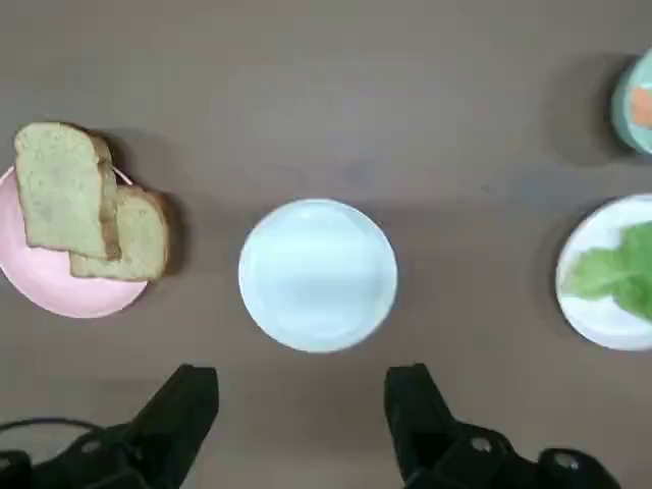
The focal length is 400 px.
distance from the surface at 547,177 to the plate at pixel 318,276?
I'd say 288 millimeters.
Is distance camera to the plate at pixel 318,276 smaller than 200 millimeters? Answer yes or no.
No
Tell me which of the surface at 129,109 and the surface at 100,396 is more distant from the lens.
I think the surface at 100,396.
